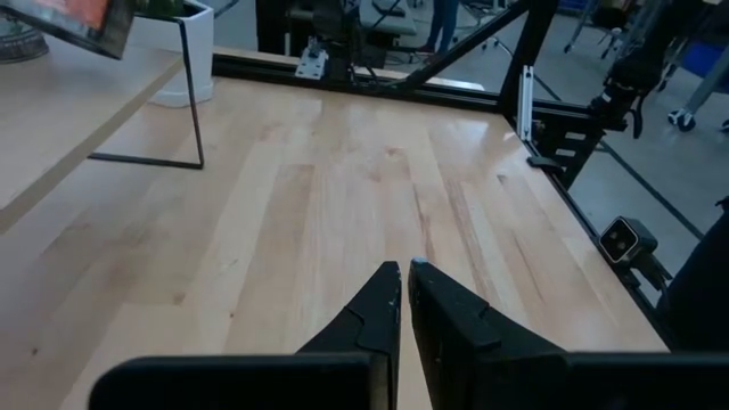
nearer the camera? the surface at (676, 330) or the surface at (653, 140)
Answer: The surface at (676, 330)
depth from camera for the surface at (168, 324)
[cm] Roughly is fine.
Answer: 31 cm
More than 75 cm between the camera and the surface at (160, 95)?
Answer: No
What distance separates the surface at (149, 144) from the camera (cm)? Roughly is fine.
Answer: 51 cm
